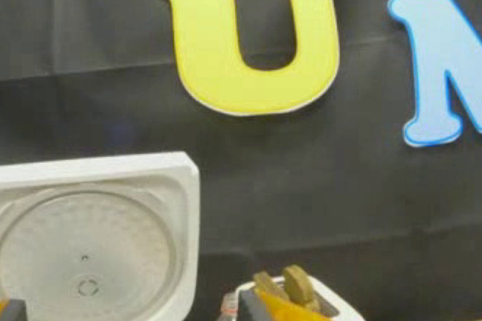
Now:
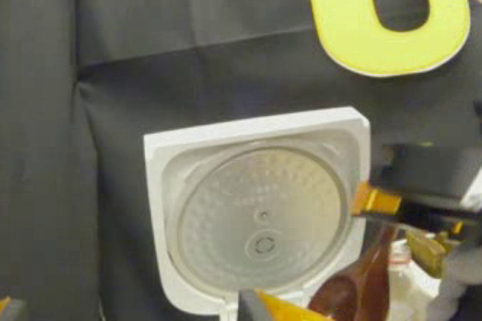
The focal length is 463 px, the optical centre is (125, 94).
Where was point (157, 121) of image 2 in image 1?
[6, 148]
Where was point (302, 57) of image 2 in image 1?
[162, 91]
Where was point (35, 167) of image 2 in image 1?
out of view
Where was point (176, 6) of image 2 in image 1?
[38, 31]
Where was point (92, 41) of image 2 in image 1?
out of view
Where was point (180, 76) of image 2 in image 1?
[34, 103]
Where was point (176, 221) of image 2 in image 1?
out of view
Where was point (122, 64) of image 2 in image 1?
out of view
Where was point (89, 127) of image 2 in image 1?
out of view
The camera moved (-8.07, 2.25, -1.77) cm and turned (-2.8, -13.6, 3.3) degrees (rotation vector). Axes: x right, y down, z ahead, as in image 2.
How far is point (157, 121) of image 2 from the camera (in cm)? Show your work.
In image 1: (6, 148)
Lens distortion: too large to triangulate
Estimated depth ≈ 105.8 cm
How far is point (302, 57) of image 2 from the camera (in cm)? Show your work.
In image 1: (162, 91)
Lens distortion: too large to triangulate
Estimated depth ≈ 88.1 cm
